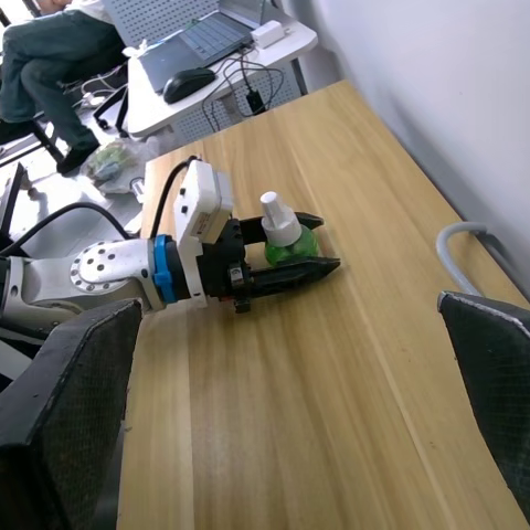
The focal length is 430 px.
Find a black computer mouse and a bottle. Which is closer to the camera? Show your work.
Black computer mouse: at (188, 80), depth ≈ 82.6 cm
Bottle: at (283, 235), depth ≈ 35.5 cm
Compare the depths: 35.5 < 82.6
Closer: bottle
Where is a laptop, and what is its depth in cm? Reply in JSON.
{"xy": [207, 39], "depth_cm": 98.0}
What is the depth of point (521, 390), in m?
0.073
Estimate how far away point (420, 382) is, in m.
0.279
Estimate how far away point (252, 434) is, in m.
0.297
